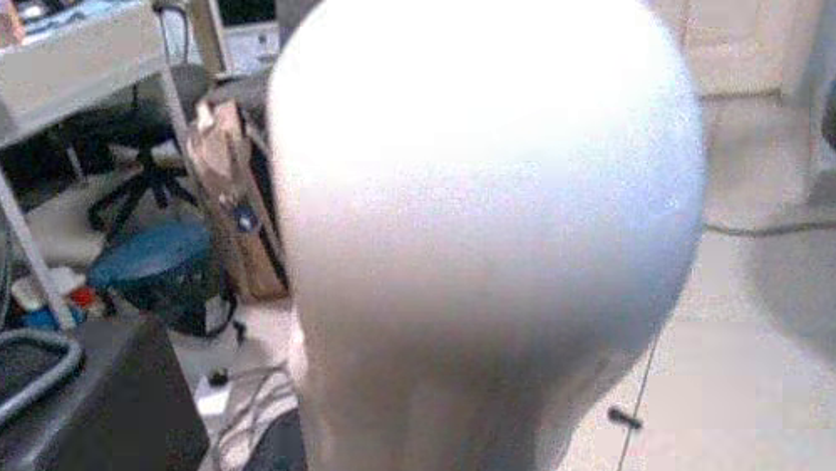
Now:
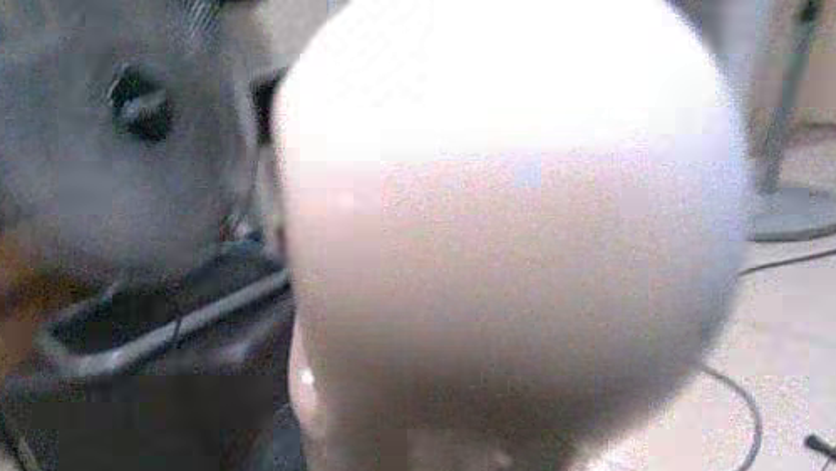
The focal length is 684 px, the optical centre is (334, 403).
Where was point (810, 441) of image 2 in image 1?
[612, 413]
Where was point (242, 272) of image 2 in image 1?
[19, 370]
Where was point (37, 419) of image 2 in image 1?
out of view
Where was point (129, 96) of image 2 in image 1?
out of view
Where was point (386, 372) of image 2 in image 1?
moved
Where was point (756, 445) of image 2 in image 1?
hidden
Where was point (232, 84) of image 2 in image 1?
out of view
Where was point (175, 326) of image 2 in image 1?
out of view
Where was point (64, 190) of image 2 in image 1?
out of view
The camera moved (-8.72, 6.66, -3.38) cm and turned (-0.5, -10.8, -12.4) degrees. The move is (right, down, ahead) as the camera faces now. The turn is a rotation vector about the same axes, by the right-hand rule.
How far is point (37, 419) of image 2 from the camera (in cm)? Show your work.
In image 1: out of view, so can't triangulate
Depth ≈ 91.7 cm
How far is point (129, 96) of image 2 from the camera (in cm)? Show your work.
In image 1: out of view, so can't triangulate
Depth ≈ 82.2 cm
